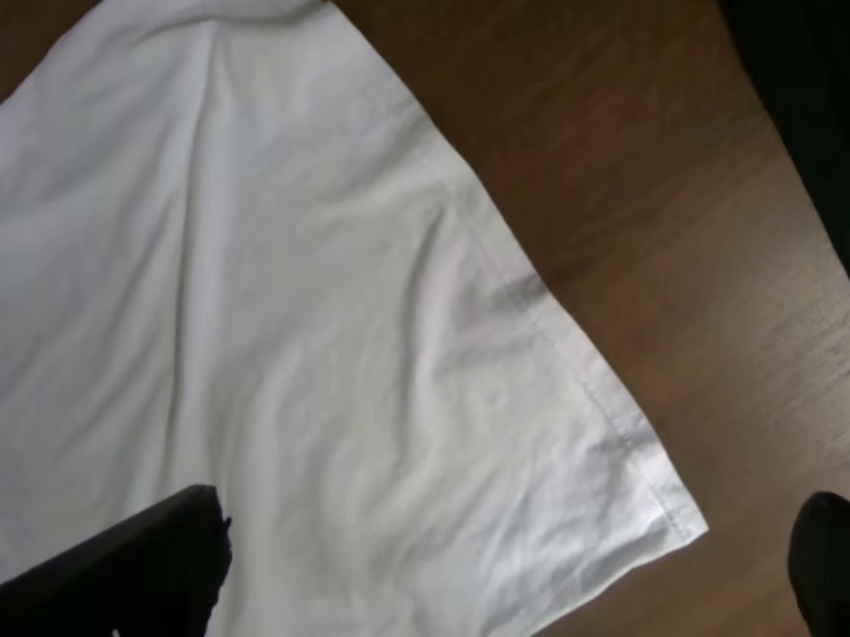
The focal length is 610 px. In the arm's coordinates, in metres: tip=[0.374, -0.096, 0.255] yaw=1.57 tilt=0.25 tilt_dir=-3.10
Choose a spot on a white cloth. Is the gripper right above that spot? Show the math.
White cloth: at (236, 308)
Where the gripper would land: (514, 277)
Offset right in the image: about -0.164 m
Offset up in the image: about -0.019 m
Image right, in the arm's axes = (cos(yaw), sin(yaw)) = (cos(1.57), sin(1.57)) = (0.001, 1.000)
Image up, in the arm's axes = (-sin(yaw), cos(yaw)) = (-1.000, 0.001)
Move = offset right * image right + offset up * image up = -0.164 * (0.001, 1.000) + (-0.019) * (-1.000, 0.001) = (0.019, -0.164) m
Target = tip + move = (0.374, -0.096) + (0.019, -0.164) = (0.393, -0.260) m
Distance to move = sqrt(0.019^2 + (-0.164)^2) = 0.165 m
Lined up (within 0.02 m)? 0.165 >= 0.02, so no
